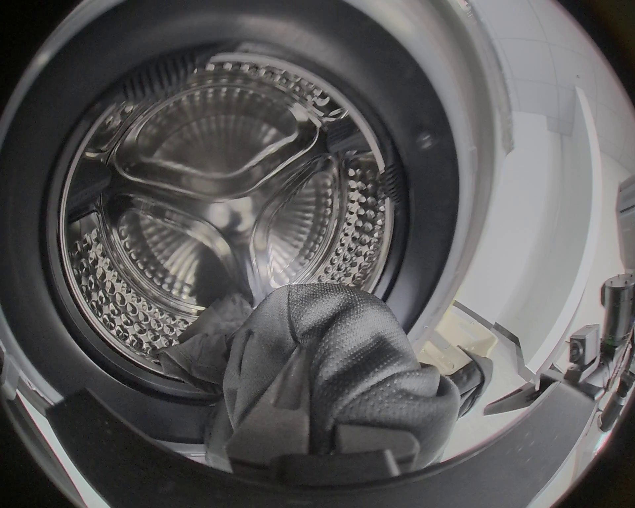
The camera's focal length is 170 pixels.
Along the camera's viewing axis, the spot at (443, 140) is 0.07 m out.
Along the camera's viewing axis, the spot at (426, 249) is 0.14 m out.
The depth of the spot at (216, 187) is 0.25 m.
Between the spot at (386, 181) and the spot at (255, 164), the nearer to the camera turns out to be the spot at (386, 181).
